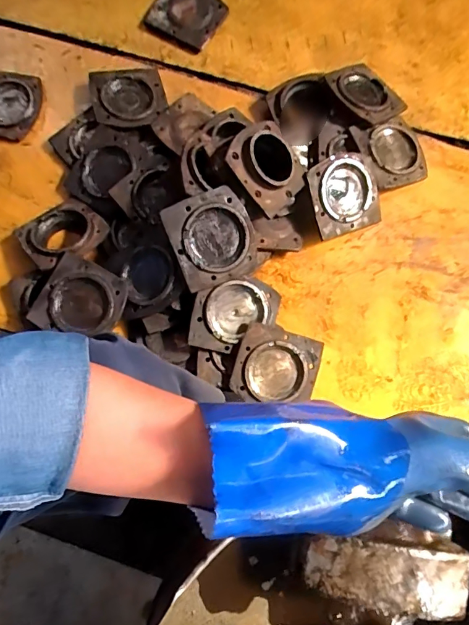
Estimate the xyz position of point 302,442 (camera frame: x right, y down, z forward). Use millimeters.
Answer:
(39, 75, 247)

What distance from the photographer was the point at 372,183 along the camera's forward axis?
101.0 cm

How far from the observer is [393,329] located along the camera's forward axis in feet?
3.00

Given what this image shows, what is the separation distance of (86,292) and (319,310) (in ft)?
1.61

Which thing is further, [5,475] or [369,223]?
[369,223]

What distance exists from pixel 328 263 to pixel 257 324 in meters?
0.25

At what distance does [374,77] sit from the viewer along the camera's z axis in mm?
1161

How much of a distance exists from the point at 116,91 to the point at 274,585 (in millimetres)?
1500

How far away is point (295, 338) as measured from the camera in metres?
0.86

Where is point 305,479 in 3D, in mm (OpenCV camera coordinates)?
(41, 96, 244)

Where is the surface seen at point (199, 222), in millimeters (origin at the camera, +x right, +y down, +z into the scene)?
(-68, -172, 870)

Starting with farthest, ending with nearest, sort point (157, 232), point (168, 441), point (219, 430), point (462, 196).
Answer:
point (462, 196) > point (157, 232) > point (168, 441) > point (219, 430)

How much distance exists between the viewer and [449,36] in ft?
4.04

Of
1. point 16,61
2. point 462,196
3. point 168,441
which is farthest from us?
point 16,61

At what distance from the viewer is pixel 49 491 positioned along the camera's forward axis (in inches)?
11.05

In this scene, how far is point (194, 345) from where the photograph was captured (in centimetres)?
85.5

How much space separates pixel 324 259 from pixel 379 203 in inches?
7.16

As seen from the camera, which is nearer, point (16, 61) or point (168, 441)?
point (168, 441)

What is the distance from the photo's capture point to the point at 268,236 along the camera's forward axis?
3.131ft

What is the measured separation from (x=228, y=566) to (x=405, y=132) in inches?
40.42

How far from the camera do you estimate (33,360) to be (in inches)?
10.67

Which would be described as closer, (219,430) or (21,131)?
(219,430)

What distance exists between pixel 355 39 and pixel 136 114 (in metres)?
0.68
